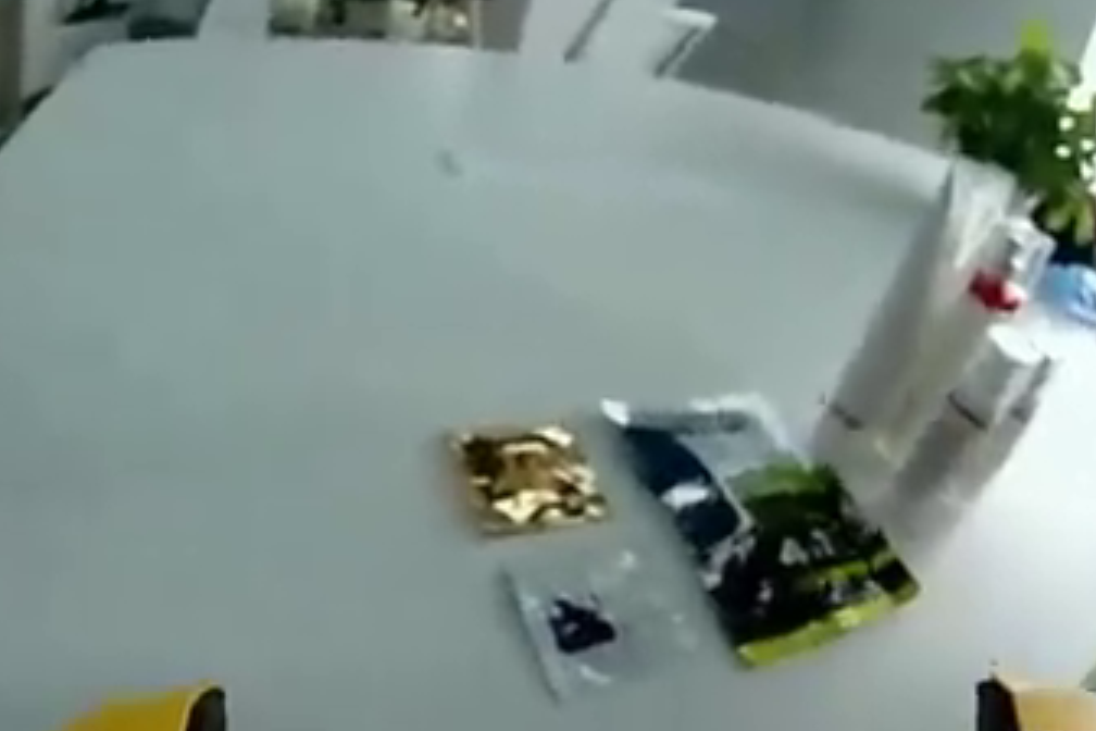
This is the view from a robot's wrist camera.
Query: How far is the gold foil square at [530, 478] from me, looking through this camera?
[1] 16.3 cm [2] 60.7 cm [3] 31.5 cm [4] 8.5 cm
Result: 3
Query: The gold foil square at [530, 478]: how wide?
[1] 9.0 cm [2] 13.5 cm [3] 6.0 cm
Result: 3
